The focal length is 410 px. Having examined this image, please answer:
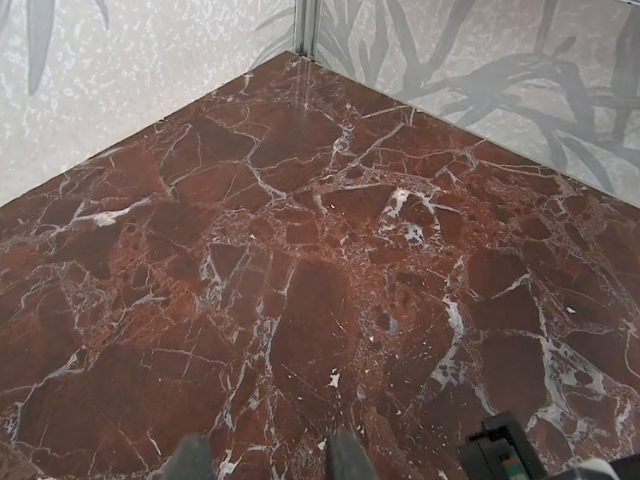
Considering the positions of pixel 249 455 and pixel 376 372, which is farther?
pixel 376 372

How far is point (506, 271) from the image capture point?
45.9 centimetres

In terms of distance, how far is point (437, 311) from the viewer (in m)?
0.417

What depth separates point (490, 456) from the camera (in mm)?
183

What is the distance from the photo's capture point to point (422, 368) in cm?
37.9

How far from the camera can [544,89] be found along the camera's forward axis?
0.602 metres

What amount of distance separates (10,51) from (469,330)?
0.531 m

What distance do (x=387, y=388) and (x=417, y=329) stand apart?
0.212 ft

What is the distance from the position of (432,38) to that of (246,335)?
0.523 meters

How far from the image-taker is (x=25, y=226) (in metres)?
0.422

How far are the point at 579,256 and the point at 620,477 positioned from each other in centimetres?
35.3

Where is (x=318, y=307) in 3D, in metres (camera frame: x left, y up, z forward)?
(0.004, -0.060, 0.405)

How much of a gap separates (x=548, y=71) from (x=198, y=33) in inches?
19.20

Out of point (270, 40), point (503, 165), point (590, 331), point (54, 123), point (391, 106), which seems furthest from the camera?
point (270, 40)

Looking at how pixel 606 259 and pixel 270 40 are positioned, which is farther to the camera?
pixel 270 40

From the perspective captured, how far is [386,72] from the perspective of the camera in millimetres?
731

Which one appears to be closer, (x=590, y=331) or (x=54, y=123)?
(x=590, y=331)

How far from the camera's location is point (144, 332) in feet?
1.199

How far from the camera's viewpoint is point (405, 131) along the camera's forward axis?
602 mm

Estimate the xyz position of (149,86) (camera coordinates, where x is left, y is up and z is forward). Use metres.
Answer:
(0.241, 0.204, 0.553)

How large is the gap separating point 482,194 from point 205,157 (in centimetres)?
35.0

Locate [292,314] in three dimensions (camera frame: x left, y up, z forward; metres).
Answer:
(0.029, -0.066, 0.396)

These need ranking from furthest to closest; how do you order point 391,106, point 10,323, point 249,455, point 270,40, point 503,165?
point 270,40, point 391,106, point 503,165, point 10,323, point 249,455
